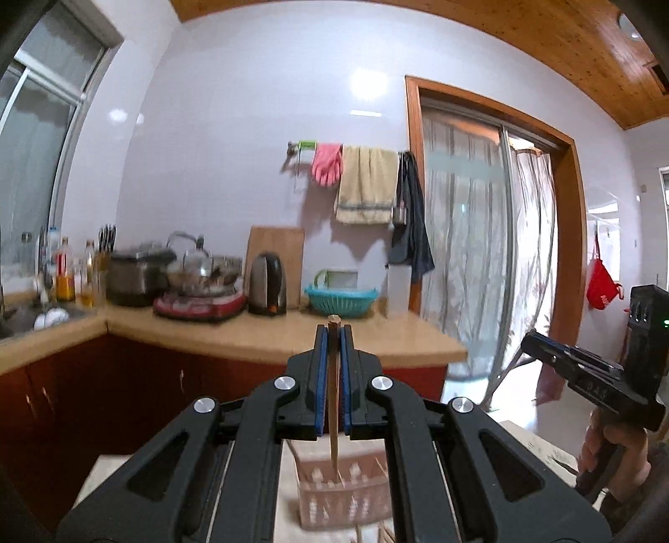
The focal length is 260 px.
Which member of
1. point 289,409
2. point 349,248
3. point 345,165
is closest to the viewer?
point 289,409

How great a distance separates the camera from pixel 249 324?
2.617 feet

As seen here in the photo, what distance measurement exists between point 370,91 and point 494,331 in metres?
1.642

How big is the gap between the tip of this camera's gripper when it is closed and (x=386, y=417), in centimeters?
6.6

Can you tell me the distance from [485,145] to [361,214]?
3.803 feet

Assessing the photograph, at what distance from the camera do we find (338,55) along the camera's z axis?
3.760 ft

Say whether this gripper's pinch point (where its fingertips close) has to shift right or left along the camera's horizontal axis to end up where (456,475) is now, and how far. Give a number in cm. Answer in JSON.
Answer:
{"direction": "right", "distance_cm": 3.3}

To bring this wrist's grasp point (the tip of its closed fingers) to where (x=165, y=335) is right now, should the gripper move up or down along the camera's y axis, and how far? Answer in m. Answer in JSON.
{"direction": "down", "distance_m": 0.151}

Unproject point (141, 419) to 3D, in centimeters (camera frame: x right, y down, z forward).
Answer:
(-70.4, 54.6, 62.0)

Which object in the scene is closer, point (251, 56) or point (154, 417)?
point (154, 417)

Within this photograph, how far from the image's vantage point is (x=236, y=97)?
3.716 ft

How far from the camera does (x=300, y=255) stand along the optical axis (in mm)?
1140

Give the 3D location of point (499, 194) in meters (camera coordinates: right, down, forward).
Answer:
(1.088, -0.501, 1.400)

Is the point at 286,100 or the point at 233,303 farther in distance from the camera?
the point at 286,100

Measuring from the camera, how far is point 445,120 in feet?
4.525

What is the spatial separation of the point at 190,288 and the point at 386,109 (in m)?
1.257

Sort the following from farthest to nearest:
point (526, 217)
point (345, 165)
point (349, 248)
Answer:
point (526, 217) > point (349, 248) > point (345, 165)

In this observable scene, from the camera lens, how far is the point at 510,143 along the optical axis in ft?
4.595

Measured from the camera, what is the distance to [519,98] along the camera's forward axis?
118.9cm

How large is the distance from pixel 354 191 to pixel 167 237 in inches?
38.82

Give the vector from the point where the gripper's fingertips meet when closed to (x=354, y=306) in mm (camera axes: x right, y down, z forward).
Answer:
(75, 98, 801)

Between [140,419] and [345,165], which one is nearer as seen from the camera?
[140,419]

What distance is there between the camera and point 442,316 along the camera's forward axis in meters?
1.425

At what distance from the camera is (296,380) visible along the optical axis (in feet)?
0.261

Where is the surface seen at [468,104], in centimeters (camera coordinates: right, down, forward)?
(85.2, -104.7, 122.0)

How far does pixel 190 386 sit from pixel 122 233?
1128 mm

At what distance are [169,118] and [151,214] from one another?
607mm
